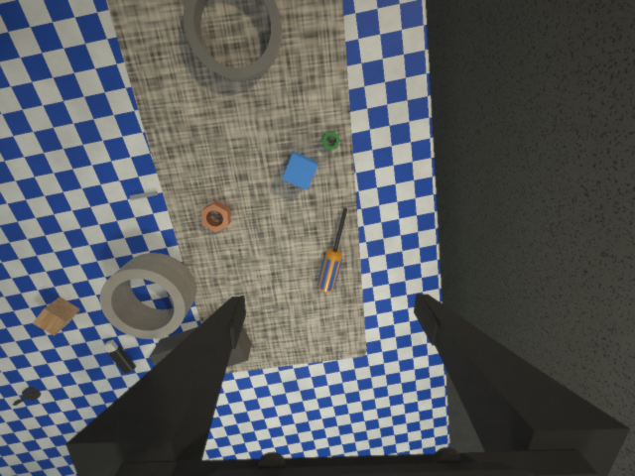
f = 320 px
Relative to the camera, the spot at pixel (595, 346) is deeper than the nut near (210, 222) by 9.2cm.
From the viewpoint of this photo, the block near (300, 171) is 36.2cm away.
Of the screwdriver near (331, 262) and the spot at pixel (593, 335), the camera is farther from the spot at pixel (593, 335).
